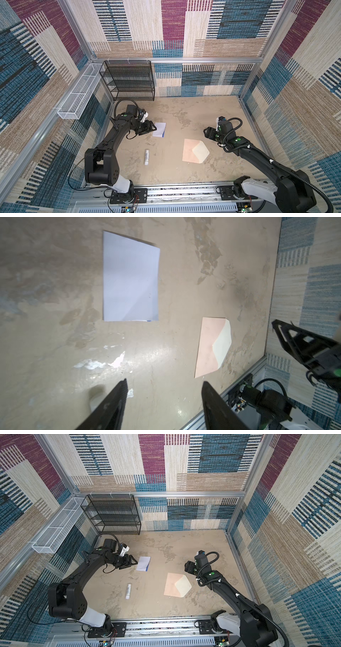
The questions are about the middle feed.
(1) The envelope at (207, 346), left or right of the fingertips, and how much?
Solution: right by 5.1 inches
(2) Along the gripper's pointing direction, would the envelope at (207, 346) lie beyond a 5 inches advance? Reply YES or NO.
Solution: YES
